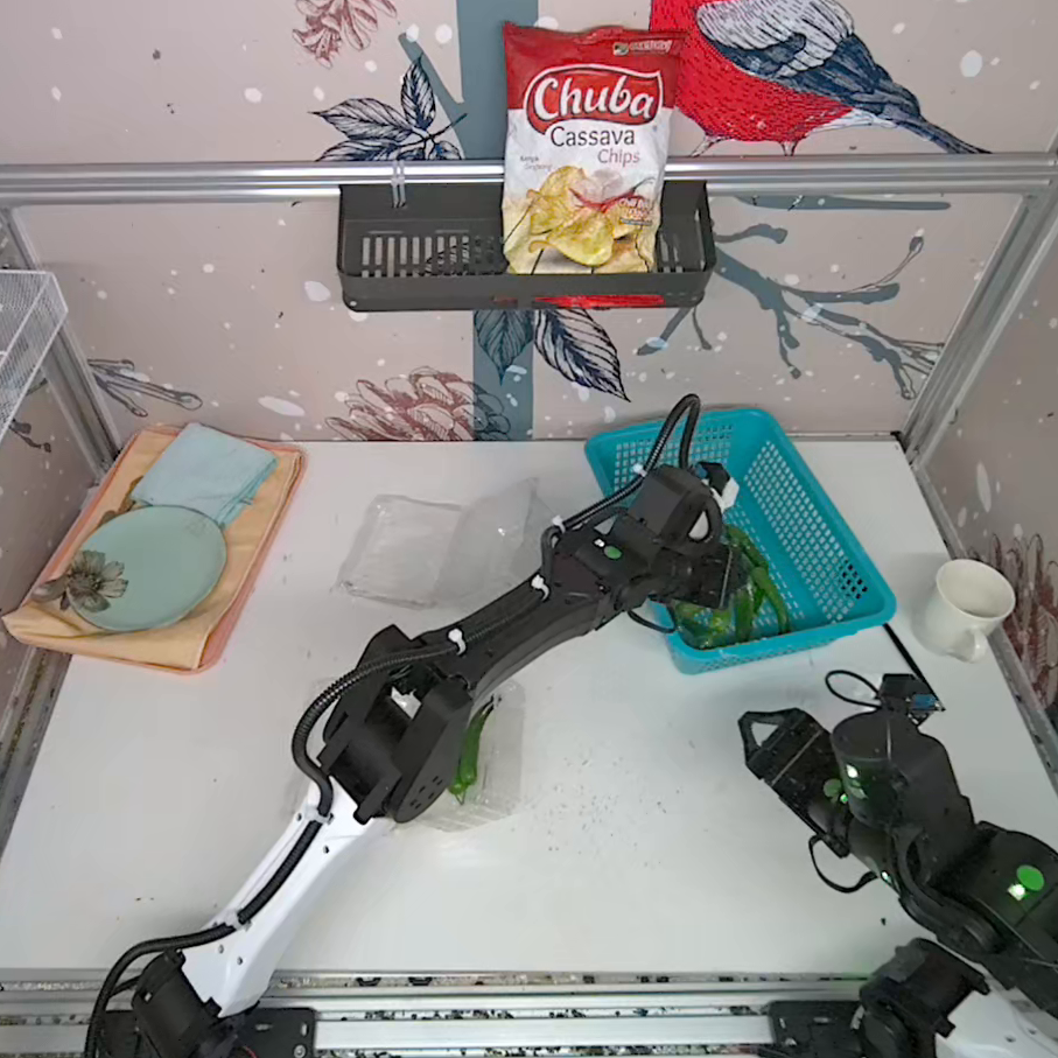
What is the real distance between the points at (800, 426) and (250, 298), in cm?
80.2
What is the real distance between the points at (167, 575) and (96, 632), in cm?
10.7
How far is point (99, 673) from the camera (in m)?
1.011
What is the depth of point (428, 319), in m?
1.121
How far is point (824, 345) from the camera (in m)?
1.147
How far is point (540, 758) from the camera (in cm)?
92.7
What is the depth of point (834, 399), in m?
1.213
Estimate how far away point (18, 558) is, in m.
1.085
